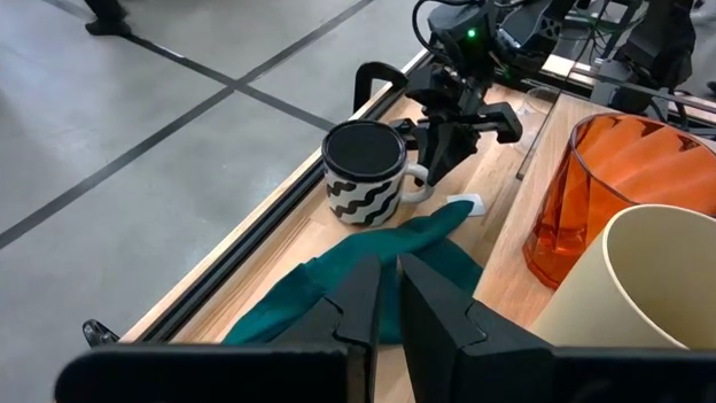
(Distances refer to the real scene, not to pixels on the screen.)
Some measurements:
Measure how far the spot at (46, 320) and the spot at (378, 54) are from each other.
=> roughly 2.192 m
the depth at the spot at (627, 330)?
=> roughly 0.139 m
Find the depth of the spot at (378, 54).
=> roughly 2.467 m
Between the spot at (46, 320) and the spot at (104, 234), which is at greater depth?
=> the spot at (104, 234)
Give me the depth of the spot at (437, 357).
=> roughly 0.067 m
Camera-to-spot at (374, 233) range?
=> roughly 0.422 m
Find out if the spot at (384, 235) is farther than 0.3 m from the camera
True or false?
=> true
